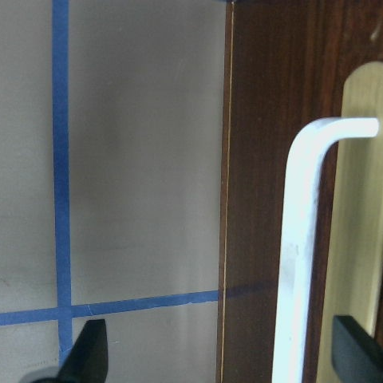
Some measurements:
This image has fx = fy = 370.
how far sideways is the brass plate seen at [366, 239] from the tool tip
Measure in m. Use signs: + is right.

+0.060

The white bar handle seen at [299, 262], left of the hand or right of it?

right

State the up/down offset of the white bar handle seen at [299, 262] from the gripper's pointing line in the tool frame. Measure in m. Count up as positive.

+0.031

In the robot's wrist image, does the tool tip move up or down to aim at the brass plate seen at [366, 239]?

up

